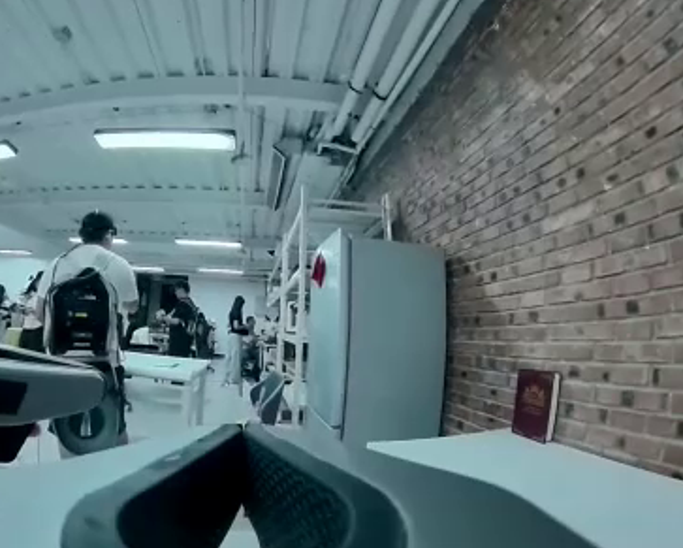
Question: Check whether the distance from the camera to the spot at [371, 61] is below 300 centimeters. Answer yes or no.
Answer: yes

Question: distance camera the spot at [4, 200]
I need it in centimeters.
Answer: 227.8 centimeters, roughly.

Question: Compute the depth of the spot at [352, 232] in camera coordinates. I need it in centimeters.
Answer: Looks like 231.3 centimeters.

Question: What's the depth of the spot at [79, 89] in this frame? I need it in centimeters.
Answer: Approximately 144.3 centimeters.

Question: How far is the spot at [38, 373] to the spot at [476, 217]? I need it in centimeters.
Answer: Close to 152.0 centimeters.

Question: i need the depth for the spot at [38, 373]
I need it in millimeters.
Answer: It's about 87 millimeters away.

